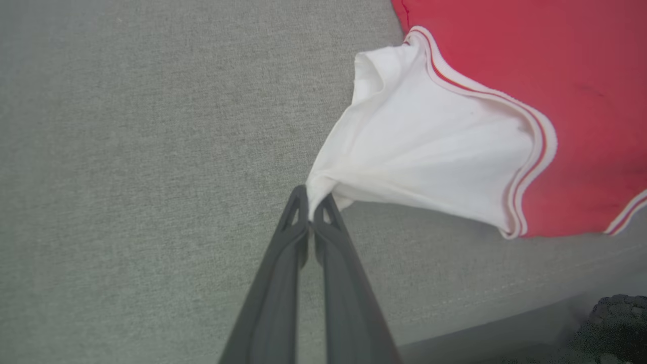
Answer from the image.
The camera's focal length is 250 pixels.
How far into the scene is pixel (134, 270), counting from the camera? Close to 13.6 centimeters.
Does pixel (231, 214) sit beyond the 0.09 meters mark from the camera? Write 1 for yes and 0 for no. 1
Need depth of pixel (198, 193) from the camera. It's about 14.6 centimeters away.
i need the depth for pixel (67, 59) It's about 18.1 centimeters away.
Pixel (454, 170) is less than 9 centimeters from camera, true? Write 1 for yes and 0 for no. 0
